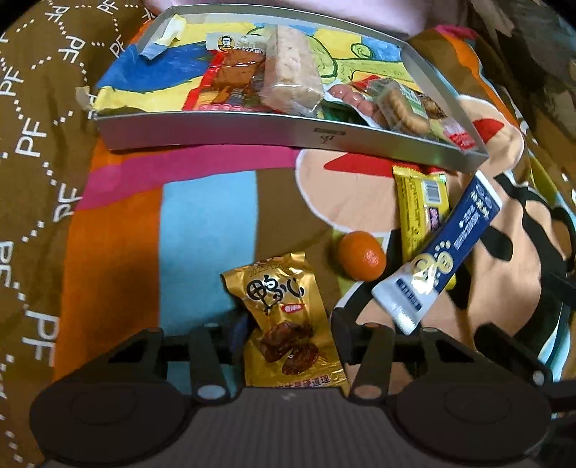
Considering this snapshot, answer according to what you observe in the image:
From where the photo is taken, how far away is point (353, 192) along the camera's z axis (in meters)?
0.204

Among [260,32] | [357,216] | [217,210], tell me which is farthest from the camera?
[260,32]

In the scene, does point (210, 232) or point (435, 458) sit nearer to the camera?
point (435, 458)

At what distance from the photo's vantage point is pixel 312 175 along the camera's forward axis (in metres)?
0.193

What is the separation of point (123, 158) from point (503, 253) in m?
0.329

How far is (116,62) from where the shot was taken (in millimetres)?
145

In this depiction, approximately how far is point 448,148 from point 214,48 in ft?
0.798

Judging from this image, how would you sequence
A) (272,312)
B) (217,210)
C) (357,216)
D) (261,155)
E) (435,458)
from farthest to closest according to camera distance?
(357,216) > (261,155) > (217,210) > (272,312) > (435,458)

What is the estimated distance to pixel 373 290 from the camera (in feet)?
0.590

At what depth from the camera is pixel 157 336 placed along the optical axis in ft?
0.278

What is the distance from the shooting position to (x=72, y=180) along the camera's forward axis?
0.502ft

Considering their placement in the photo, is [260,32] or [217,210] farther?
[260,32]

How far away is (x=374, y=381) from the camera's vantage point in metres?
0.063

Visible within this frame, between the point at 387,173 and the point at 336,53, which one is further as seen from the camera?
the point at 336,53

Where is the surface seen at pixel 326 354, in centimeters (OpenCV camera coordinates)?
(1.9, 5.5, 13.3)

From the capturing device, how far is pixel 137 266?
140mm

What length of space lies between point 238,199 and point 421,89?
31.0 centimetres

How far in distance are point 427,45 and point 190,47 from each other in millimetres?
349

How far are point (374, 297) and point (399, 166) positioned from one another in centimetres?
12.4

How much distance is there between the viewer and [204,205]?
0.519 ft

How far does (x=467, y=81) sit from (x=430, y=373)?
0.385 meters

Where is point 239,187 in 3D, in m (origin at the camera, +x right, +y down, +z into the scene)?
(-0.033, -0.041, 0.168)

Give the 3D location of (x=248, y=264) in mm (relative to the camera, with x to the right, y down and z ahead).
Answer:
(-26, 9, 166)
